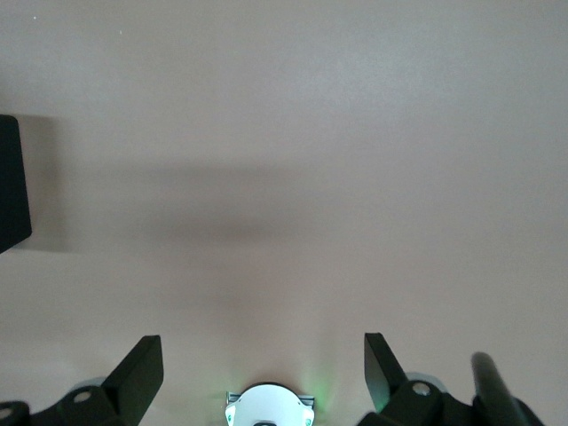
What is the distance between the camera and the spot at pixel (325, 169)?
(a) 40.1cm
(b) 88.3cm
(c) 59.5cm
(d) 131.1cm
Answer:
(c)
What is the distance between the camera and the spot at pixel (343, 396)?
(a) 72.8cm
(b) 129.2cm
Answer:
(a)
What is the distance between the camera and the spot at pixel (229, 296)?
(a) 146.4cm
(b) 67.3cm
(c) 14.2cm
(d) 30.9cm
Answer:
(b)
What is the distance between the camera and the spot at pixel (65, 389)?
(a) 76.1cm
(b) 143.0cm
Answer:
(a)
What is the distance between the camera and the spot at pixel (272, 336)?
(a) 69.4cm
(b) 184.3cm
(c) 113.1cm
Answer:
(a)
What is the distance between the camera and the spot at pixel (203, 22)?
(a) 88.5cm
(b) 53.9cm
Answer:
(b)
